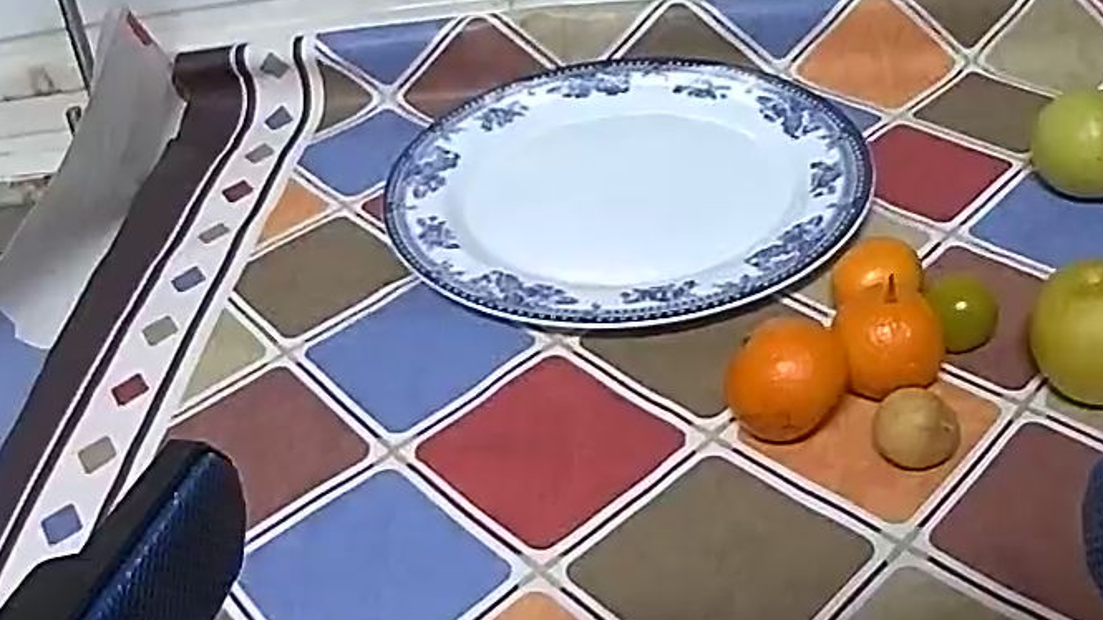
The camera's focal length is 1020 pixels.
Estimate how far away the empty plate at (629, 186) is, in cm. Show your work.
Real size ≈ 21.5 cm
Edge pixels: (385, 214), (871, 176)
Size in the image = sqrt((871 - 385)^2 + (214 - 176)^2) = 487 px
Distance = focal length * real size / size in the image = 1020 * 21.5 / 487 = 45.0 cm
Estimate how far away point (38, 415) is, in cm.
35.0
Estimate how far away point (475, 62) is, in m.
0.551
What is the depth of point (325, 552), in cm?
29.4
